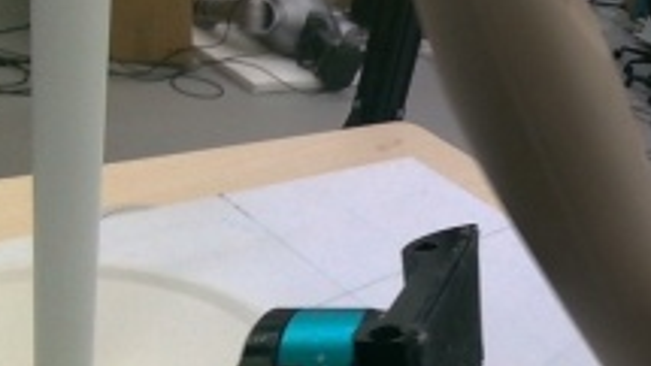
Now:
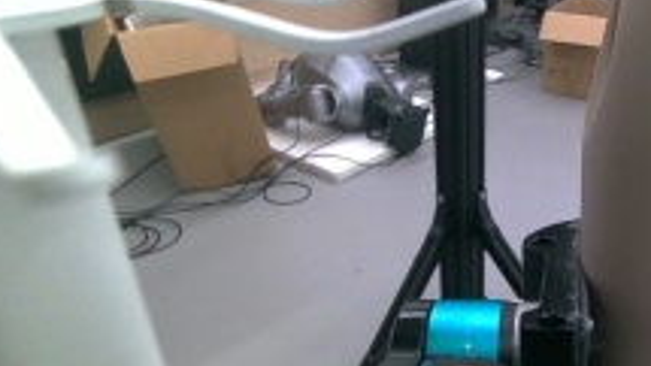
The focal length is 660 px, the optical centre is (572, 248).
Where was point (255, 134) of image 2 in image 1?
[179, 19]
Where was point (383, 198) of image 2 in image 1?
[295, 118]
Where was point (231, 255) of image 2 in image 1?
[118, 121]
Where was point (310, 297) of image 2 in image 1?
hidden
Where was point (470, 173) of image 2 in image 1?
[394, 81]
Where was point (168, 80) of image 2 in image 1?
out of view
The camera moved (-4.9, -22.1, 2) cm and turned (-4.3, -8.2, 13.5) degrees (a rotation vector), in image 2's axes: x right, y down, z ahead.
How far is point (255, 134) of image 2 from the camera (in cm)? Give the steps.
In image 1: (179, 19)
Lens distortion: small
Corrected for the turn = (179, 19) rotated by (4.3, 8.2, -13.5) degrees = (245, 66)
Shift in y = 66 - 134 = -68 px
Pixels from centre = 66 - 248 = -182 px
Depth = (focal length · move down - pixels from centre · move ahead) / shift = (660 · (-22.1) - (-182) · 2) / (-68) = (-14586 - (-364)) / (-68) = -14222 / (-68) = 209.1 cm
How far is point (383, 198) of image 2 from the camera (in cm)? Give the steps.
In image 1: (295, 118)
Lens distortion: small
Corrected for the turn = (295, 118) rotated by (4.3, 8.2, -13.5) degrees = (370, 130)
Shift in y = 130 - 198 = -68 px
Pixels from centre = 130 - 248 = -118 px
Depth = (focal length · move down - pixels from centre · move ahead) / shift = (660 · (-22.1) - (-118) · 2) / (-68) = (-14586 - (-236)) / (-68) = -14350 / (-68) = 211.0 cm
